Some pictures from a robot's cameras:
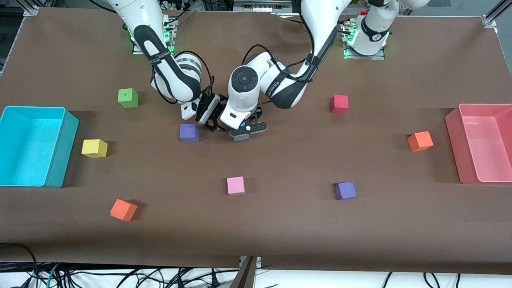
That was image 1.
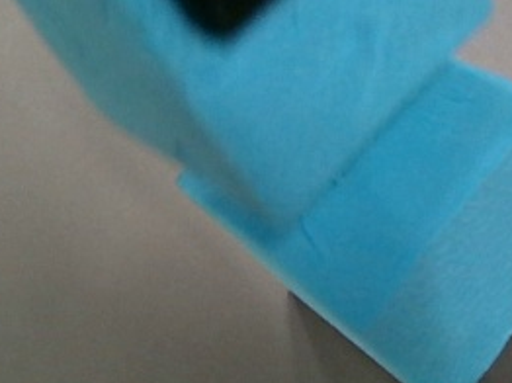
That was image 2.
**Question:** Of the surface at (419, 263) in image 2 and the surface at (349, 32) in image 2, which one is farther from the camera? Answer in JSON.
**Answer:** {"value": "surface at (419, 263) in image 2"}

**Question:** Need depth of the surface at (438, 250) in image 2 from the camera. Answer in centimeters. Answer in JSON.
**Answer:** {"value_cm": 14.0}

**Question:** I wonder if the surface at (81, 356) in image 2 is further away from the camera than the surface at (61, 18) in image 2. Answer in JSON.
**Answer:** {"value": true}

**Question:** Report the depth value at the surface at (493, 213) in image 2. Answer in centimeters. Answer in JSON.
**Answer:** {"value_cm": 14.6}

